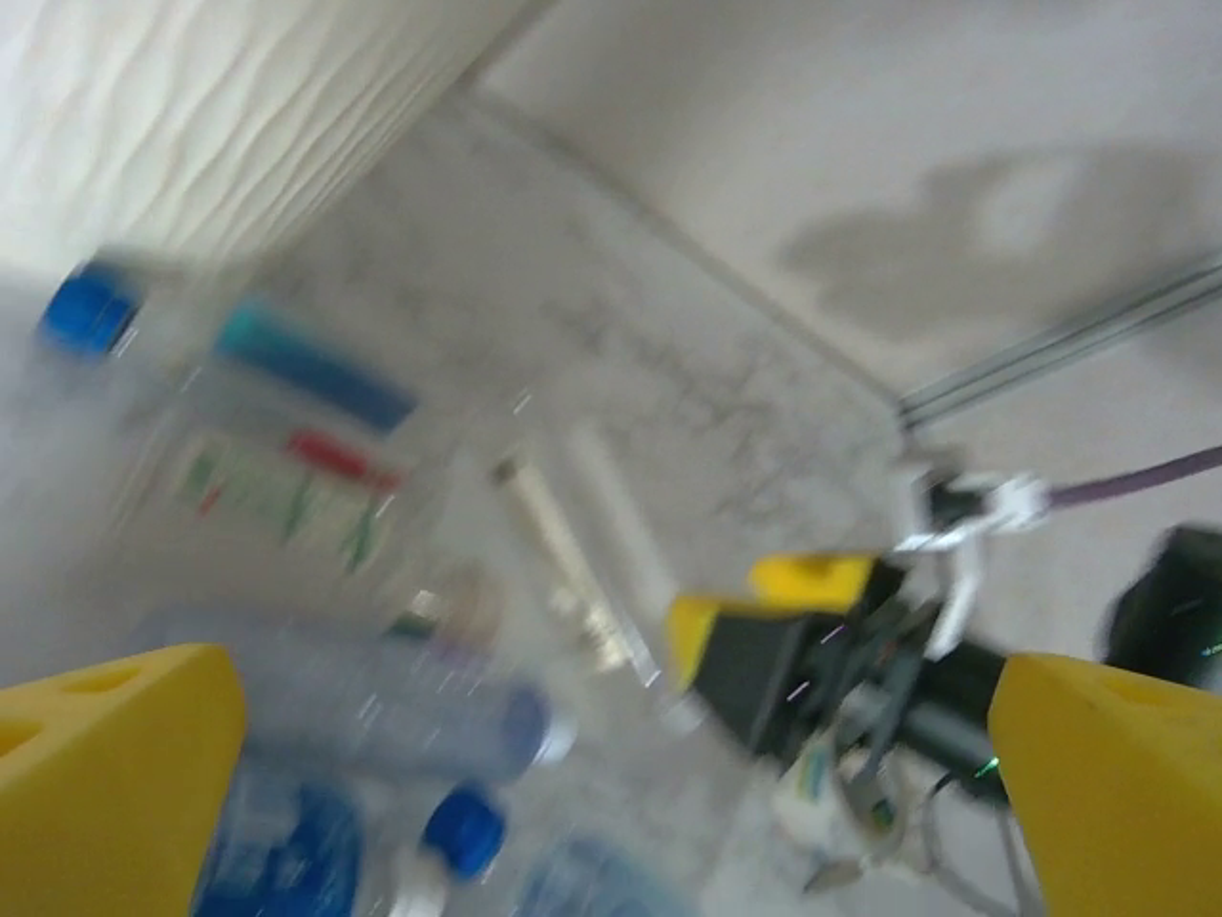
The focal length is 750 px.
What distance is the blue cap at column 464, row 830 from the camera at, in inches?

11.4 inches.

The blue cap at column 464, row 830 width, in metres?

Looks like 0.031 metres.

